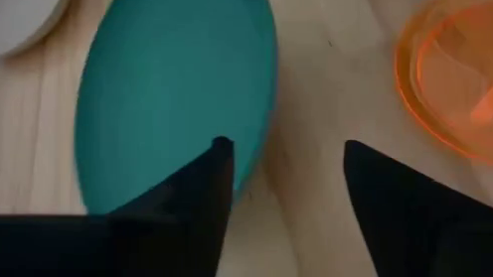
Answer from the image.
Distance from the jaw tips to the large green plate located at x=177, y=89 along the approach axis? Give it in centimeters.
The large green plate located at x=177, y=89: 12.7cm.
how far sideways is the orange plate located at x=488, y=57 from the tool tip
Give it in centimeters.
15.2cm right.
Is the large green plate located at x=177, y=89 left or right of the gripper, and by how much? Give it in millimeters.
Should be 76mm left.
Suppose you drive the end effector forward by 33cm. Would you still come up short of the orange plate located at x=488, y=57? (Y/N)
N
